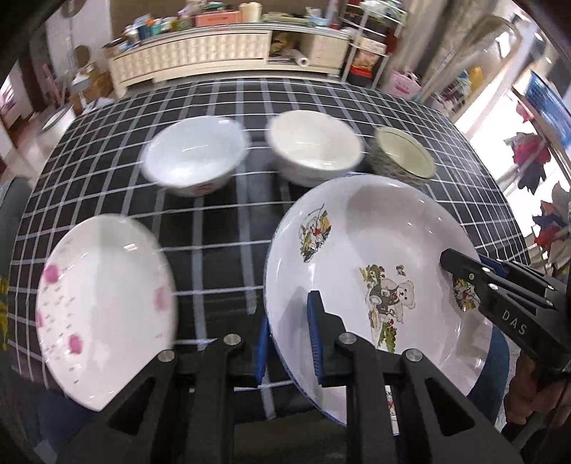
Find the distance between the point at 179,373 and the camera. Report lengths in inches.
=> 2.3 inches
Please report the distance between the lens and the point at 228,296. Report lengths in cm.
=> 19.3 centimetres
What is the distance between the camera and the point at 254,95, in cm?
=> 34.9 centimetres
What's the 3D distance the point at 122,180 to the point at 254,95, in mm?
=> 279 millimetres
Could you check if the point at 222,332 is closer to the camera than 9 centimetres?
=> No
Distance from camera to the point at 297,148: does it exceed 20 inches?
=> No
